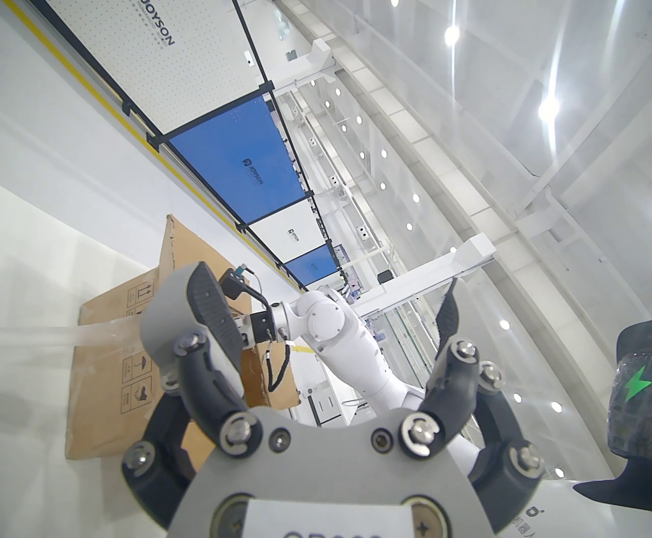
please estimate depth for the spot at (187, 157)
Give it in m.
2.301
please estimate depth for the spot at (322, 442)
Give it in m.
0.058
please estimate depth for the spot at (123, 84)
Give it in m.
1.660
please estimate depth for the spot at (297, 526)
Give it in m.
0.045
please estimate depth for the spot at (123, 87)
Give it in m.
1.673
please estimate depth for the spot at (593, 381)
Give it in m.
3.958
